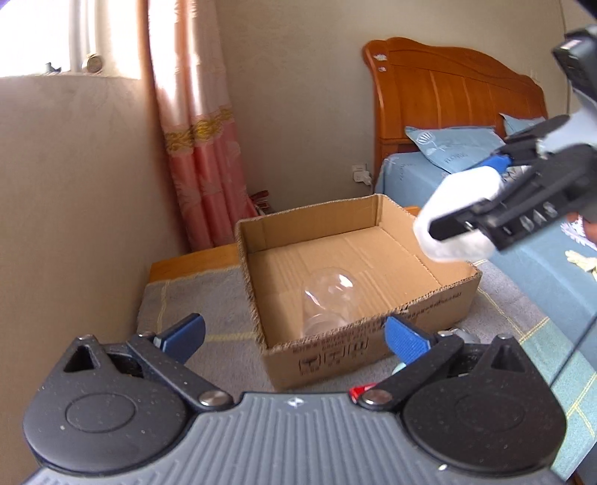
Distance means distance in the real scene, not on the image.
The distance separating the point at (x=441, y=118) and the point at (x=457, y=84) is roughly 28.0 cm.
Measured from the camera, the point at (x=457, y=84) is 116.2 cm away.
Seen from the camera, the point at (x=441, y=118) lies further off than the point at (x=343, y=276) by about 84.3 cm.
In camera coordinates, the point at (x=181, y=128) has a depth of 57.1 cm.
